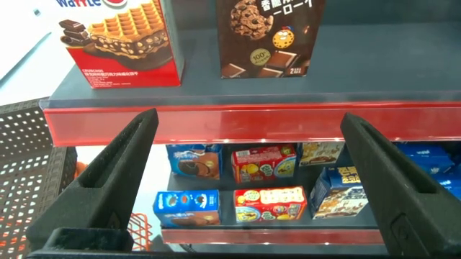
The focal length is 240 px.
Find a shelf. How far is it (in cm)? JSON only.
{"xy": [374, 65], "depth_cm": 25.1}
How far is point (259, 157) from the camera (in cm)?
55.8
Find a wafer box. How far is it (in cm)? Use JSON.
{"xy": [118, 43], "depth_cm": 20.6}
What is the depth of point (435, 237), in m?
0.067
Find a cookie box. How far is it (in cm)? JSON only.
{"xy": [270, 36], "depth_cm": 20.9}
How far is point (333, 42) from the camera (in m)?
0.284
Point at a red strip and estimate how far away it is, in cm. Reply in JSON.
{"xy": [238, 133], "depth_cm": 23.6}
